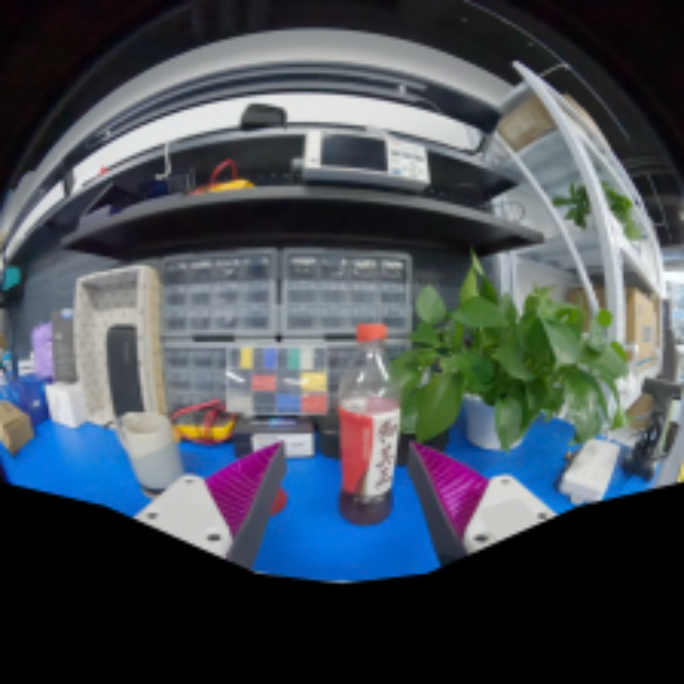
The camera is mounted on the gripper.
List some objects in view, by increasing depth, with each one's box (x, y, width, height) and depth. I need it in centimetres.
1. white cup: [116, 412, 67, 83]; 24.0 cm
2. black speaker: [107, 327, 37, 88]; 39.9 cm
3. cardboard box: [232, 415, 83, 43]; 41.9 cm
4. colorful parts organizer box: [226, 345, 104, 70]; 47.8 cm
5. clear plastic drawer cabinet: [281, 247, 131, 89]; 54.5 cm

